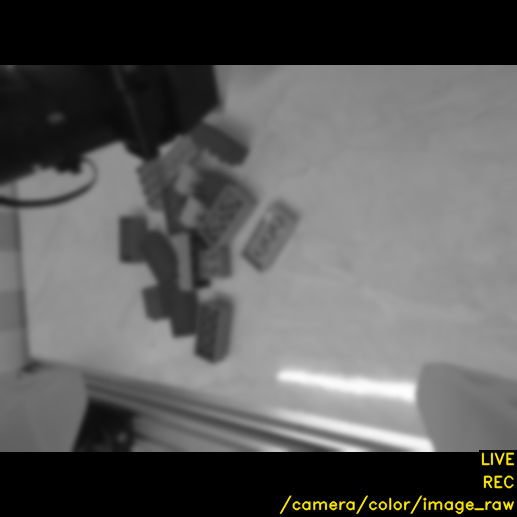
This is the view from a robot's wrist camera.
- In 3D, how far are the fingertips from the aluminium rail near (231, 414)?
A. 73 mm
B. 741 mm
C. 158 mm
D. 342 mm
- D.
